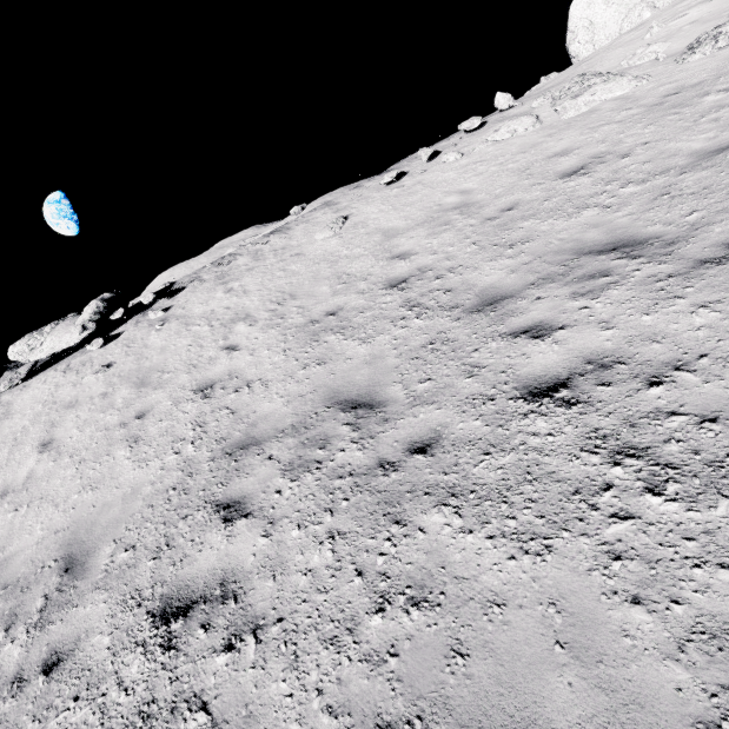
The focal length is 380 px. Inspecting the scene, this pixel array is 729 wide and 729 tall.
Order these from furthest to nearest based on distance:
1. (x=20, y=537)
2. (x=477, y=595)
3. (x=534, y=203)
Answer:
(x=534, y=203) → (x=20, y=537) → (x=477, y=595)

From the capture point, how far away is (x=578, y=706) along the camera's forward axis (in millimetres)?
1899

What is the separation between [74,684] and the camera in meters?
3.38

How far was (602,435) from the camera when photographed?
305cm

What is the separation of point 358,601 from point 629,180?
755 cm

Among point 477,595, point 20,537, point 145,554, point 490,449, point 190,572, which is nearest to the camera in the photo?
point 477,595

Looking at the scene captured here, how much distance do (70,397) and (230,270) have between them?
5.69 meters

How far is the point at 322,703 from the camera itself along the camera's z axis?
8.00ft

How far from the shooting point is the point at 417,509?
328 cm

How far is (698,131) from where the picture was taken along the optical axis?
250 inches

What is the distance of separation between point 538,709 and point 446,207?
350 inches

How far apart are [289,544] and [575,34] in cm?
2172

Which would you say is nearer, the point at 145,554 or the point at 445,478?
the point at 445,478

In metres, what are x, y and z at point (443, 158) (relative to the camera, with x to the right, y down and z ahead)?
(2.34, -6.10, 11.09)

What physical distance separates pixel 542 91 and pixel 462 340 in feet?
42.7

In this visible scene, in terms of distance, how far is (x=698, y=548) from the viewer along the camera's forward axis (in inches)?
86.2

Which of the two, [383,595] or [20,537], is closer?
[383,595]

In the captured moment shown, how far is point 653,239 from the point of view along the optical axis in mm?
4847

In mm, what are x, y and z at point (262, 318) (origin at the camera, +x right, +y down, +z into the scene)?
(-2266, -1023, 8373)

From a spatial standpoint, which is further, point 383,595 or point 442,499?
point 442,499

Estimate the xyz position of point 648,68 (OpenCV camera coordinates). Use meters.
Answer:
(7.04, -7.33, 9.22)

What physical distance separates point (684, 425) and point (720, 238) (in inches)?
114

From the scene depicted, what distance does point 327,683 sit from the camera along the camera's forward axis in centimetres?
252
